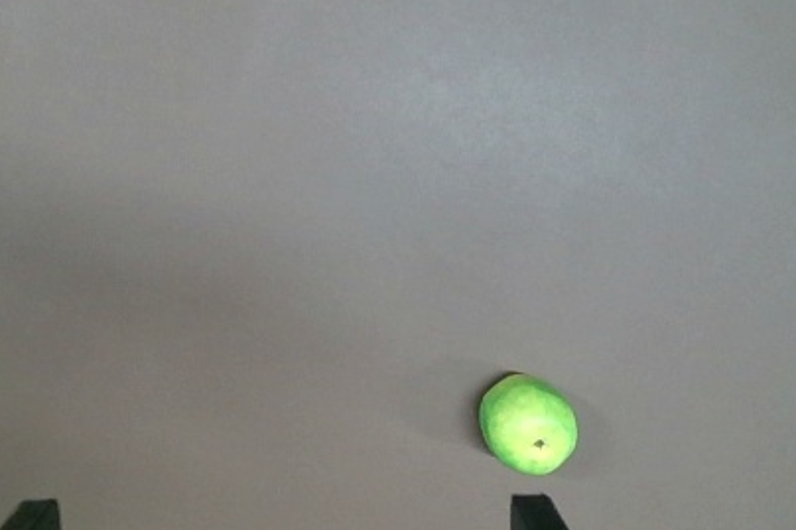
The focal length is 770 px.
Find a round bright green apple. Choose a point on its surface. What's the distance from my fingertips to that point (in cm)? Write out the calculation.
Where the fingertips would meet: at (287, 511), depth ~ 16.4 cm
Round bright green apple: at (527, 418), depth ~ 61.7 cm
Forward = object depth - fingertip depth = 61.7 - 16.4 = 45.3 cm
Right of the fingertips ~ 16.4 cm
Down from the fingertips ~ 9.0 cm
Distance = sqrt(forward**2 + right**2 + down**2) = sqrt(45.3**2 + 16.4**2 + 9.0**2) = 49.0 cm
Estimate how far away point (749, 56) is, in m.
0.64
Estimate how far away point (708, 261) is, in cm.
66.1
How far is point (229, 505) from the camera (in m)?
0.70
